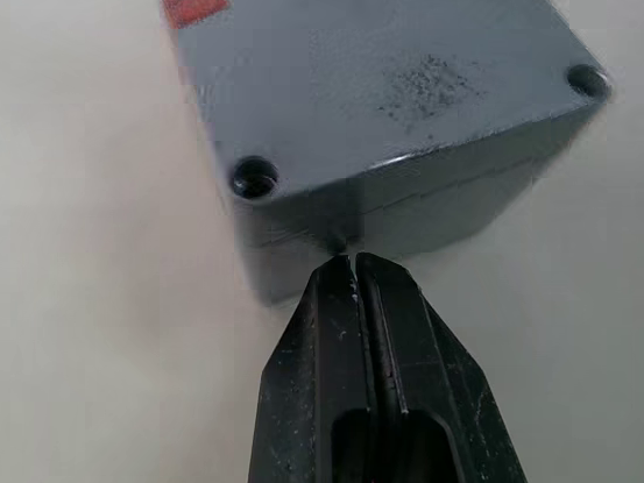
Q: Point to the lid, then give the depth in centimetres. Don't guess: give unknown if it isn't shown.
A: (377, 84), 7.8 centimeters
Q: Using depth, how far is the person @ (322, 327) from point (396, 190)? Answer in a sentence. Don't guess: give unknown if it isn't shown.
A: unknown
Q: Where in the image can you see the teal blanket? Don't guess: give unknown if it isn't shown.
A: unknown
